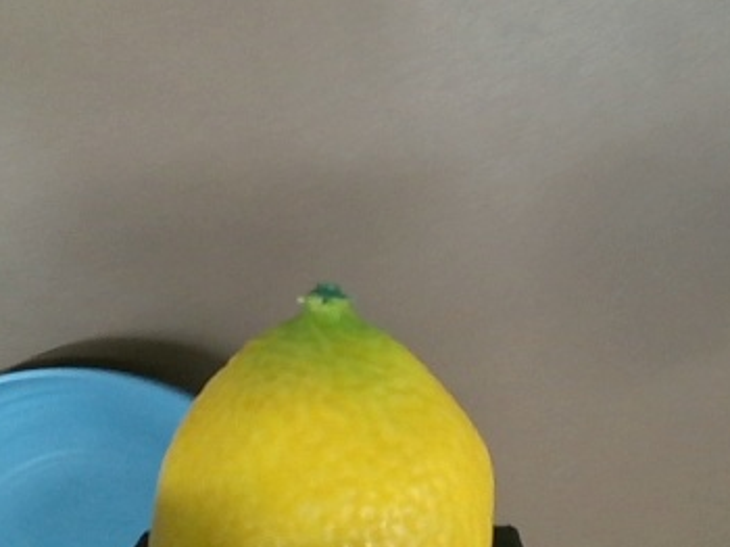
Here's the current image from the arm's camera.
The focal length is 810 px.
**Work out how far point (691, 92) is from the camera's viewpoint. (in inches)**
11.9 in

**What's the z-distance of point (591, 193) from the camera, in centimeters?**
31.0 cm

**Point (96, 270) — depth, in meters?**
0.318 m

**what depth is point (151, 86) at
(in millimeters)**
304 mm

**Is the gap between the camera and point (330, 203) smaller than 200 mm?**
nope

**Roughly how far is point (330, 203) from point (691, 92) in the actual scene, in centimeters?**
14.4 cm

